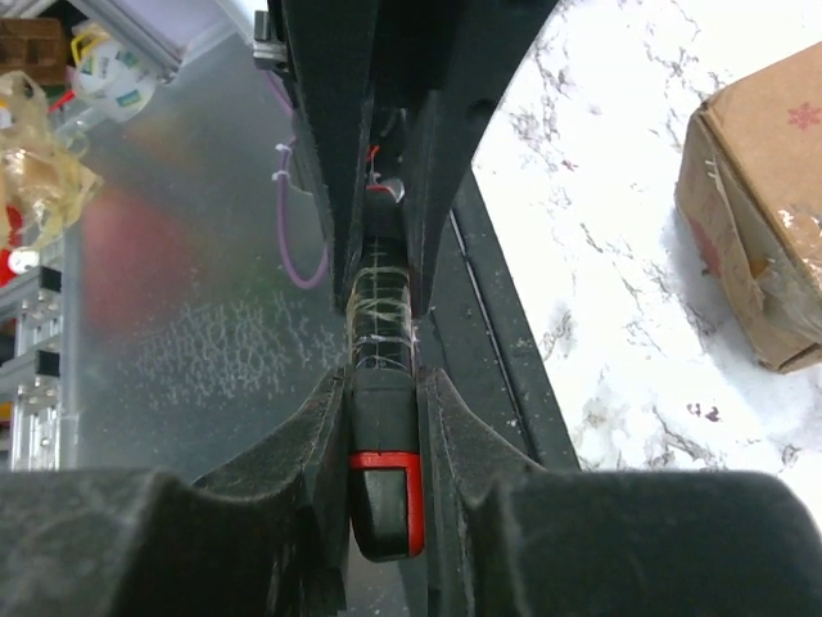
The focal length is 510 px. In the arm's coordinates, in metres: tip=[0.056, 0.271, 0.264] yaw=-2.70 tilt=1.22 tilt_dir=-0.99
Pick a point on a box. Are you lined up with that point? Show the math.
Box: pixel (749, 187)
Spot straight below the gripper: (537, 439)
Error right in the image ≈ 0.134 m
Error up in the image ≈ 0.105 m
Image right, in the arm's axes = (cos(yaw), sin(yaw)) = (cos(-2.70), sin(-2.70)) = (-0.904, -0.427)
Image up, in the arm's axes = (-sin(yaw), cos(yaw)) = (0.427, -0.904)
Move = error right × image right + error up × image up = 0.134 × (-0.904, -0.427) + 0.105 × (0.427, -0.904) = (-0.076, -0.152) m
Target = tip + move = (0.056, 0.271) + (-0.076, -0.152) = (-0.020, 0.119) m
Length of the move = √((-0.076)² + (-0.152)²) = 0.170 m
Lined up (within 0.02 m)? 0.170 ≥ 0.02, so no
